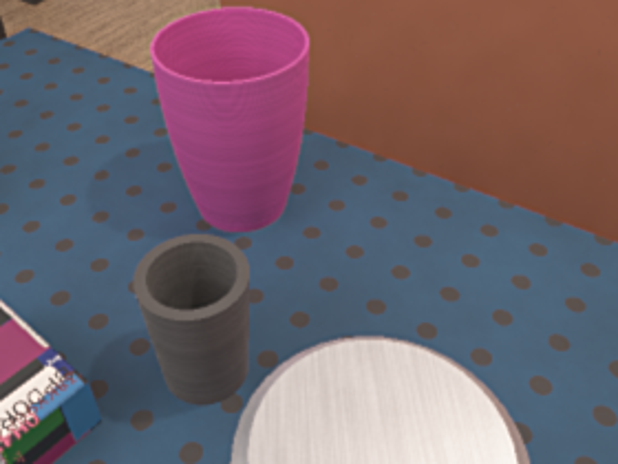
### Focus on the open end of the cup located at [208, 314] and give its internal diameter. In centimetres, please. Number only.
4

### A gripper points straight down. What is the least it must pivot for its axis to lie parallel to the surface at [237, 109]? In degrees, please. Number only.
2

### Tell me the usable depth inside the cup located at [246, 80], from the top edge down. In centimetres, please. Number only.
10

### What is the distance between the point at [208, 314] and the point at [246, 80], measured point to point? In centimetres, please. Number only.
11

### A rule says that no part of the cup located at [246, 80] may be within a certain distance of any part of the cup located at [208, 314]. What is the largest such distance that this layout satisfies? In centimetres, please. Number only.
5

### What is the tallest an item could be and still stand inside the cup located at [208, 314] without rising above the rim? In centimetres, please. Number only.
6

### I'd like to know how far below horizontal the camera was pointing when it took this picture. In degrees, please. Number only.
44

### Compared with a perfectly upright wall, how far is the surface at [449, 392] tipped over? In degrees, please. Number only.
90

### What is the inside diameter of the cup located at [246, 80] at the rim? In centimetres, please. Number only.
7

